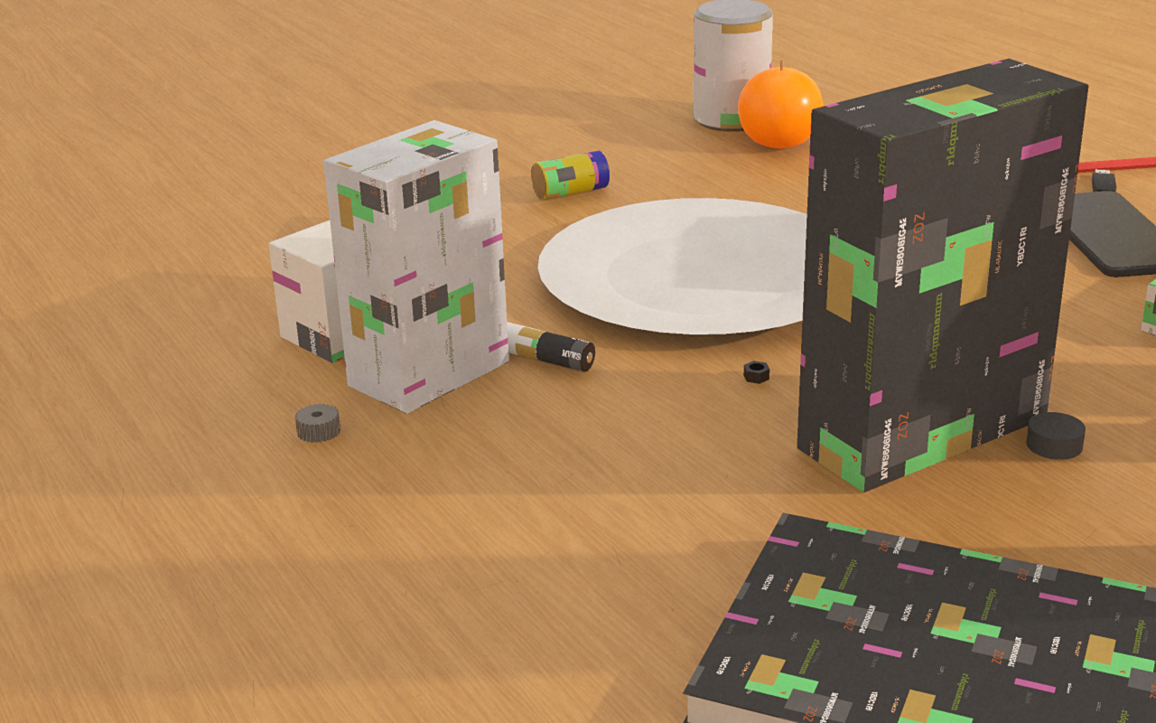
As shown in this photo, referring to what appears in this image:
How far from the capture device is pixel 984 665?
2.597 feet

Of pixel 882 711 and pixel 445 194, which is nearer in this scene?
pixel 882 711

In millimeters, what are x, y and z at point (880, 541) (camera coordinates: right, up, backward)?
(168, -100, -888)

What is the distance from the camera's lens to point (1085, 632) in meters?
0.813

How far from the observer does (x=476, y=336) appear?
109.5 centimetres

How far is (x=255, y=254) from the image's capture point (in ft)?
4.288

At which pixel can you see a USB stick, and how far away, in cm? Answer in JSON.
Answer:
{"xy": [1104, 181], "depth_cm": 137.5}

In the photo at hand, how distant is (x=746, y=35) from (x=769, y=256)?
0.308m

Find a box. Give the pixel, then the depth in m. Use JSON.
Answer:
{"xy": [935, 266], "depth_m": 0.923}

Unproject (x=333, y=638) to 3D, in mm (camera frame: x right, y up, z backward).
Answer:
(-131, -148, -857)

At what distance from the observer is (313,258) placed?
3.641 feet

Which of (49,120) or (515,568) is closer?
(515,568)

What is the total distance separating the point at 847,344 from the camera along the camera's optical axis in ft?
3.087

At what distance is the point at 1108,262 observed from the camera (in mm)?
1229

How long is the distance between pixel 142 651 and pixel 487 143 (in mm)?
394

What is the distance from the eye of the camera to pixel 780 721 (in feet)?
2.512

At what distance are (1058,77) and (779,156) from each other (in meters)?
0.533

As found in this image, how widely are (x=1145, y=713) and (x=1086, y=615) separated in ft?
0.250
